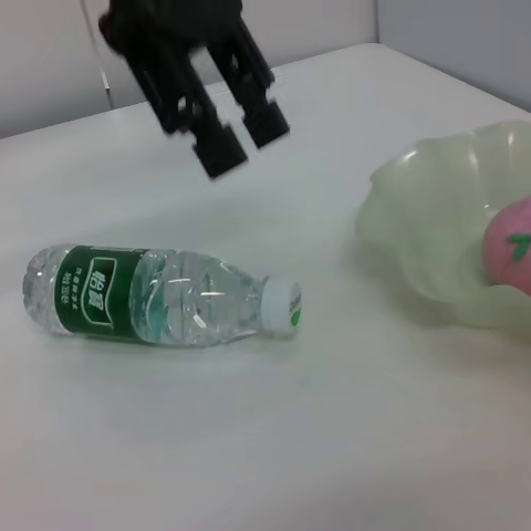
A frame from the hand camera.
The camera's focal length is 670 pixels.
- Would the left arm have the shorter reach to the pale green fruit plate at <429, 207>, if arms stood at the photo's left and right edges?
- No
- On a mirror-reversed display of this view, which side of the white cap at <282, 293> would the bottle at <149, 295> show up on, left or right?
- Right
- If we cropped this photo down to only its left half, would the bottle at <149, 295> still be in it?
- Yes
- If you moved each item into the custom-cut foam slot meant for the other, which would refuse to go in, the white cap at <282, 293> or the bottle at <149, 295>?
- The bottle
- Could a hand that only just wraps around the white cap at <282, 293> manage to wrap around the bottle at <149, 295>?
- No
